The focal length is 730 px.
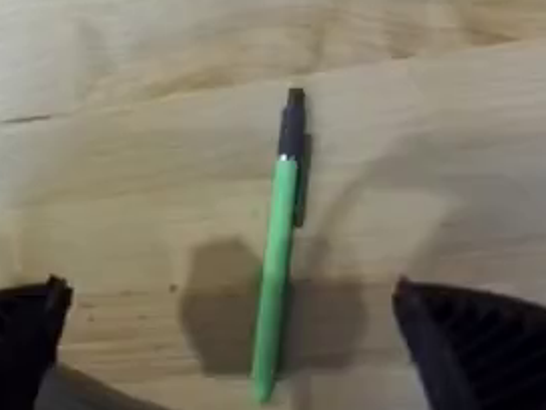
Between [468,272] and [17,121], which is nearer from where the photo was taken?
[468,272]

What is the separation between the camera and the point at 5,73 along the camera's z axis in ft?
1.230

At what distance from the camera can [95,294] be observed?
36.1 cm

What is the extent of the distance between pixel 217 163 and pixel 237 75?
4.4cm

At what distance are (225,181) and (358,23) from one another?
0.096 m

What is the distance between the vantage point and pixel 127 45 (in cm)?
36.5

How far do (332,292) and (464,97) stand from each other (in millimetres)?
107

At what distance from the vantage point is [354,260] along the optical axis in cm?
34.2

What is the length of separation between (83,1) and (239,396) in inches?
8.34

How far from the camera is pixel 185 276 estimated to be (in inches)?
13.95

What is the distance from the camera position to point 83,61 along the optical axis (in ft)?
1.208

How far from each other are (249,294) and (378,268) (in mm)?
61

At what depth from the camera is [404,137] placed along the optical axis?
13.47 inches

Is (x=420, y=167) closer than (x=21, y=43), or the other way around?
(x=420, y=167)

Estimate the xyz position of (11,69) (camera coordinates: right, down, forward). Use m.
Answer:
(-0.135, -0.070, 0.374)

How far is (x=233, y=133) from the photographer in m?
0.354

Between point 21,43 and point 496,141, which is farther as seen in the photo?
point 21,43

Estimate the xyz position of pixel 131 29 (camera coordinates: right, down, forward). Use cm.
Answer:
(-7.1, -8.8, 36.6)

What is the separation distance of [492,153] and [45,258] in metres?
0.221

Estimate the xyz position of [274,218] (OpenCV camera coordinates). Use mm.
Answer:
(0, 6, 342)

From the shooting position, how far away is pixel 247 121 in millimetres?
354
